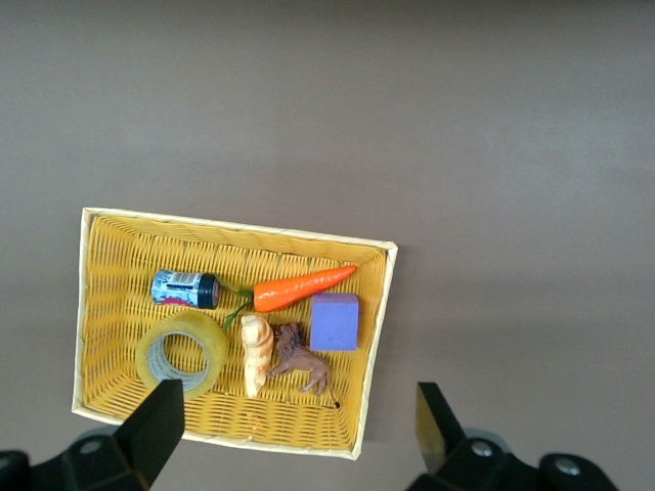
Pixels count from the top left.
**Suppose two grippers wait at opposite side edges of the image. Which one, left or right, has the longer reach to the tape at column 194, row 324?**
right

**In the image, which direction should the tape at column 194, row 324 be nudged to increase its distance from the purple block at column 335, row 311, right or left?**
left

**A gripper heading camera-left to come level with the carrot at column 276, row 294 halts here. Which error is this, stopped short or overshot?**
stopped short

